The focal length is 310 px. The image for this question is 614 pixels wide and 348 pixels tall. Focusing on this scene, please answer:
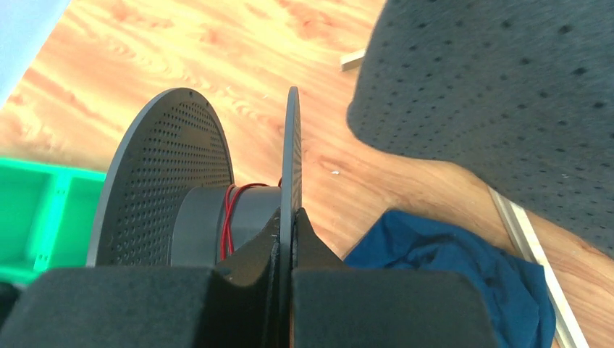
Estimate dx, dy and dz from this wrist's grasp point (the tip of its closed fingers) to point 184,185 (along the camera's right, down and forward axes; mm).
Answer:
(-58, -12, 18)

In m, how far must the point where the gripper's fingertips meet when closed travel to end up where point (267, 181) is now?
0.332

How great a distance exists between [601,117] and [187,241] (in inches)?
8.48

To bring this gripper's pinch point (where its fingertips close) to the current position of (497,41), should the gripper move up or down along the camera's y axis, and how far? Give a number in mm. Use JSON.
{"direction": "up", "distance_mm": 86}

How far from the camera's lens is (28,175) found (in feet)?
1.528

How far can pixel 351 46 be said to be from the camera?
49.4 centimetres

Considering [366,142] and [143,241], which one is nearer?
[143,241]

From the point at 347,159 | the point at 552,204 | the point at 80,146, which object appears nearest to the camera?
the point at 552,204

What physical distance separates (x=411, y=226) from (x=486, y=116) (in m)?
0.224

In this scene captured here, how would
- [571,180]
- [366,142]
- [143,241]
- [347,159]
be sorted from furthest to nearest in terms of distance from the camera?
[347,159] > [366,142] > [571,180] > [143,241]

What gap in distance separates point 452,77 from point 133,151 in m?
0.220

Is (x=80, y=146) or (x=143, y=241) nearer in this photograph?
(x=143, y=241)

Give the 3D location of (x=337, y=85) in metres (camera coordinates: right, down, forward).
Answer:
(0.052, -0.135, 0.487)

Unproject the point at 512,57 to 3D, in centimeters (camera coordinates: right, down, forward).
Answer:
(10.7, -5.9, 15.8)

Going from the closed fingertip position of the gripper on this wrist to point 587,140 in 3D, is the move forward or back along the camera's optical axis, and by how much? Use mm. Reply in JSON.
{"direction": "forward", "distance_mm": 21}

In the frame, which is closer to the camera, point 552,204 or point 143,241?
point 143,241

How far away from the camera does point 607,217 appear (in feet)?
0.923

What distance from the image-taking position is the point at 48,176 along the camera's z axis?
1.659 ft

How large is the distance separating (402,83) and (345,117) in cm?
22.5

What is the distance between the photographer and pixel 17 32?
57.3 cm

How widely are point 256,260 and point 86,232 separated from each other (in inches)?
19.75

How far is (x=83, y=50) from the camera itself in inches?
21.70

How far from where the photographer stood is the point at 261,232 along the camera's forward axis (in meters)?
0.106

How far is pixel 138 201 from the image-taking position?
12.6 cm

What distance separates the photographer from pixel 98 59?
0.545m

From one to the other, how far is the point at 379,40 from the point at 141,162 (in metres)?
0.185

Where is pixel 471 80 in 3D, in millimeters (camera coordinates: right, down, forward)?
(115, -63, 211)
